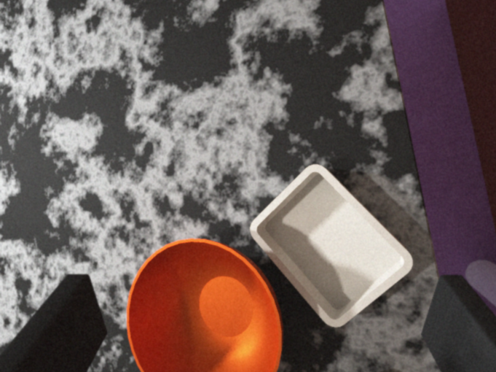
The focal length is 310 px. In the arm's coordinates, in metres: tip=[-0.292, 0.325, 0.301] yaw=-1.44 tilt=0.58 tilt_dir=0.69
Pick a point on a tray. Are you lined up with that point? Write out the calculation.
Tray: pixel (330, 246)
Spot straight below the gripper: (340, 231)
Gap right in the picture ≈ -0.011 m
Gap up in the picture ≈ -0.017 m
Picture right, in the arm's axes = (cos(yaw), sin(yaw)) = (cos(-1.44), sin(-1.44)) = (0.130, -0.991)
Picture up, in the arm's axes = (-sin(yaw), cos(yaw)) = (0.991, 0.130)
Move = gap right · picture right + gap up · picture up = -0.011 · (0.130, -0.991) + (-0.017) · (0.991, 0.130) = (-0.018, 0.009) m
Goal = tip + move = (-0.292, 0.325) + (-0.018, 0.009) = (-0.310, 0.334) m
Distance to move = √((-0.018)² + 0.009²) = 0.02012 m
Lined up (within 0.02 m)? 0.02012 ≥ 0.02, so no
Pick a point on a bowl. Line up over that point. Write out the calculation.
Bowl: pixel (204, 319)
Spot straight below the gripper: (340, 231)
Gap right in the picture ≈ -0.166 m
Gap up in the picture ≈ -0.114 m
Picture right, in the arm's axes = (cos(yaw), sin(yaw)) = (cos(-1.44), sin(-1.44)) = (0.130, -0.991)
Picture up, in the arm's axes = (-sin(yaw), cos(yaw)) = (0.991, 0.130)
Move = gap right · picture right + gap up · picture up = -0.166 · (0.130, -0.991) + (-0.114) · (0.991, 0.130) = (-0.135, 0.150) m
Goal = tip + move = (-0.292, 0.325) + (-0.135, 0.150) = (-0.427, 0.475) m
Distance to move = √((-0.135)² + 0.150²) = 0.202 m
Lined up already (within 0.02 m)? 0.202 ≥ 0.02, so no
